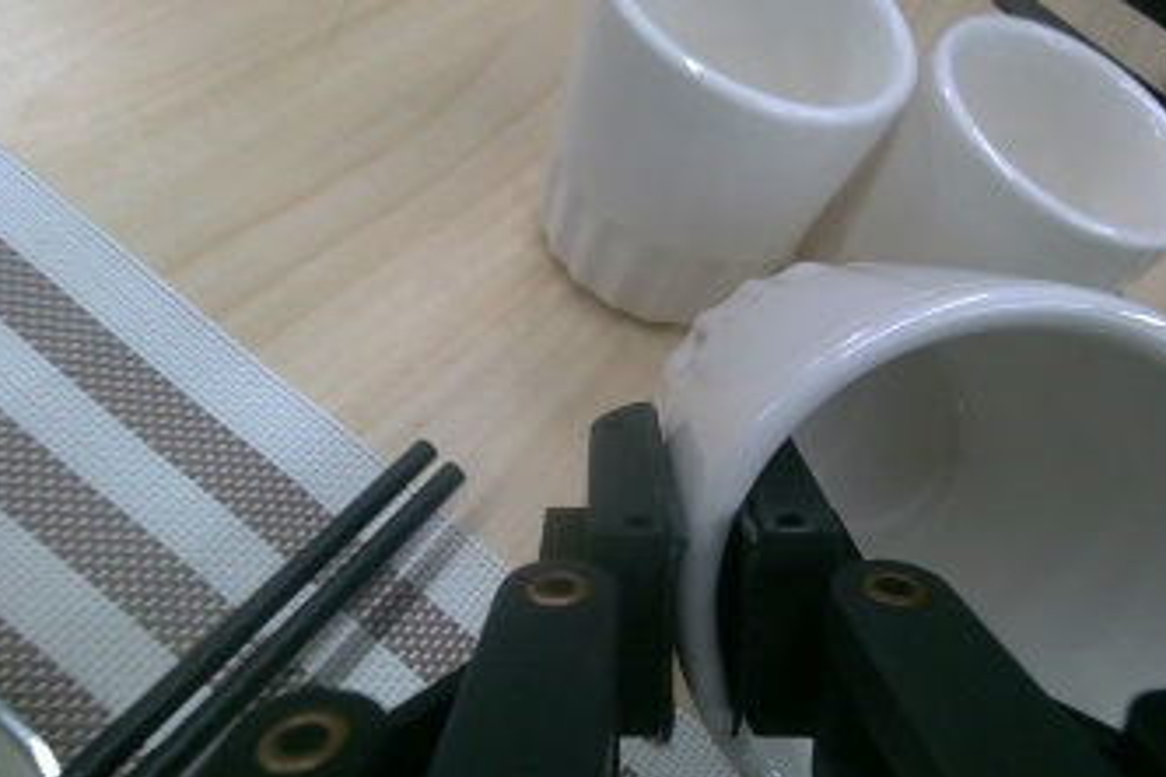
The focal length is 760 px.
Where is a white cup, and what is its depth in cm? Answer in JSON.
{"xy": [740, 96], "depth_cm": 12.4}
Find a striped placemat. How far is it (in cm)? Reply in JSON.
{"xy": [106, 470], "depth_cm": 13.5}
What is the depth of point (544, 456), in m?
0.16
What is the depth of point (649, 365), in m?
0.18
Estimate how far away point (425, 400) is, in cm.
15.9
